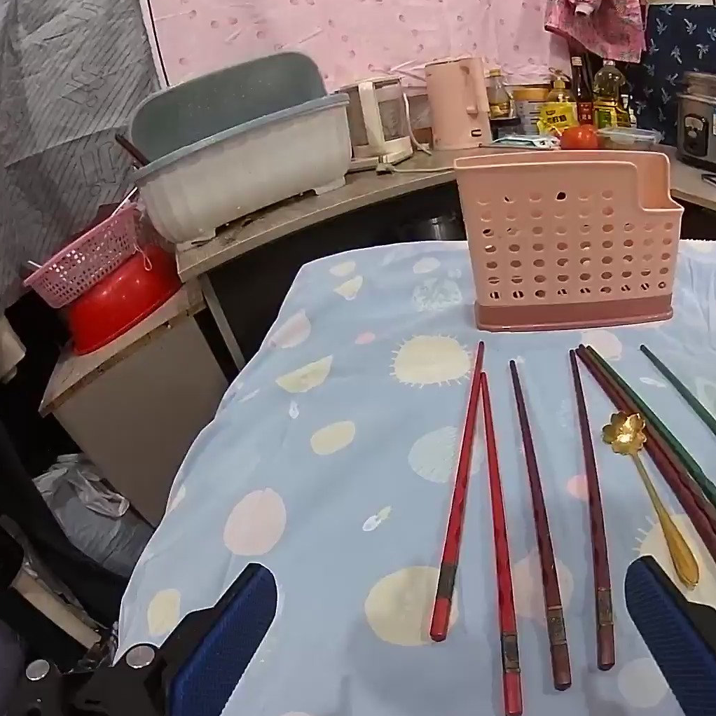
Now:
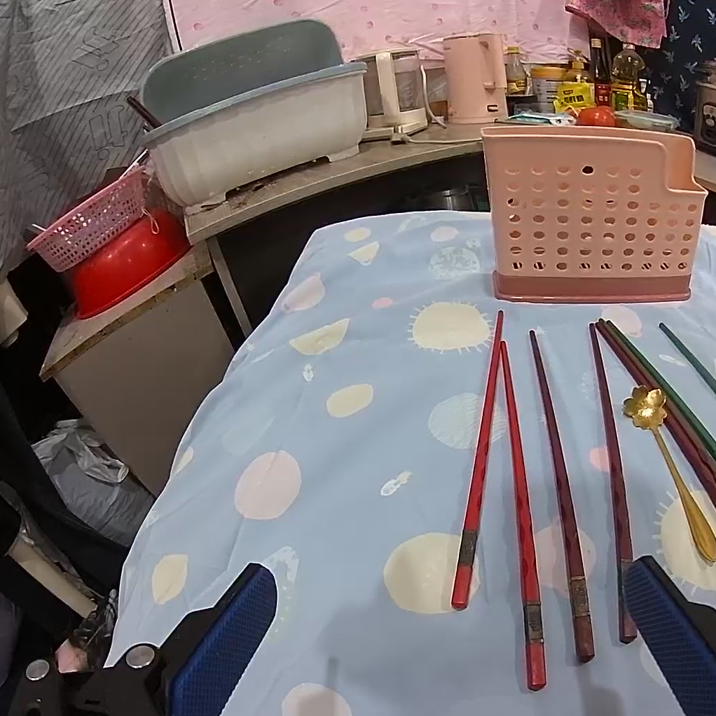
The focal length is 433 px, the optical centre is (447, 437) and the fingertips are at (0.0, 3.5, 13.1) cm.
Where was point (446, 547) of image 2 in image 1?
[426, 580]
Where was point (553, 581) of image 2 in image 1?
[531, 610]
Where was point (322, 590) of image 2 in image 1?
[308, 622]
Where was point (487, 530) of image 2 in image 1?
[465, 563]
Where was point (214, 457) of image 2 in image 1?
[205, 494]
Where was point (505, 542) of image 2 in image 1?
[483, 574]
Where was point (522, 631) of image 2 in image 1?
[499, 661]
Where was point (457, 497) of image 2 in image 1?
[436, 530]
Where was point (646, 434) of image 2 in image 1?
[625, 459]
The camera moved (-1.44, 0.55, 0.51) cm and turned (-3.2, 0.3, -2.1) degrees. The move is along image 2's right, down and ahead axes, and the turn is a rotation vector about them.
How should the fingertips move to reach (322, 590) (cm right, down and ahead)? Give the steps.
In image 1: (308, 622)
Lens distortion: too large to triangulate
Depth by eye: about 19.8 cm
Right of the camera: about -6.2 cm
Down from the camera: about 7.6 cm
Offset = (right, down, depth) - fingertips = (-6.2, 7.6, 19.8) - (0.0, 3.5, 13.1) = (-6.2, 4.1, 6.7) cm
Between the fingers? no
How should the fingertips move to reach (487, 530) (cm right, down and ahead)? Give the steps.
In image 1: (465, 563)
Lens distortion: small
With the camera's turn undone = (465, 563) rotated by (3.2, -0.3, 2.1) degrees = (458, 538)
Parallax in x = 458 - 487 = -29 px
Pixels from centre = 458 - 447 = 11 px
Depth = (focal length * move right - pixels from centre * move ahead) / parallax = (433 * (-1.44) - 11 * 0.51) / (-29) = (-623.52 - 5.61) / (-29) = -629.13 / (-29) = 21.7 cm
Right of the camera = (x - centre x) * depth / focal length = (487 - 447) * 21.7 / 433 = 2.0 cm
Down from the camera = (y - centre y) * depth / focal length = (530 - 437) * 21.7 / 433 = 4.7 cm
Offset = (right, down, depth) - fingertips = (2.0, 4.7, 21.7) - (0.0, 3.5, 13.1) = (2.0, 1.2, 8.6) cm
Between the fingers? no
